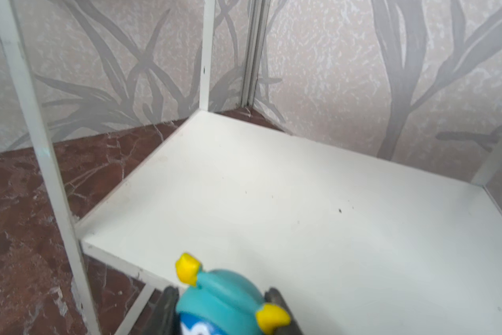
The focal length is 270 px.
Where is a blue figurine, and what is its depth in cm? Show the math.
Position in the image: (228, 322)
Edges: (180, 317), (290, 317)
Size in pixels = 290 - 180 = 110 px
Physical size ~ 3.1 cm
Depth = focal length * physical size / size in pixels = 270 * 3.1 / 110 = 7.6 cm
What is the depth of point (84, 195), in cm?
42.5
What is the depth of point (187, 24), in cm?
62.3
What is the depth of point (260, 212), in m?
0.199
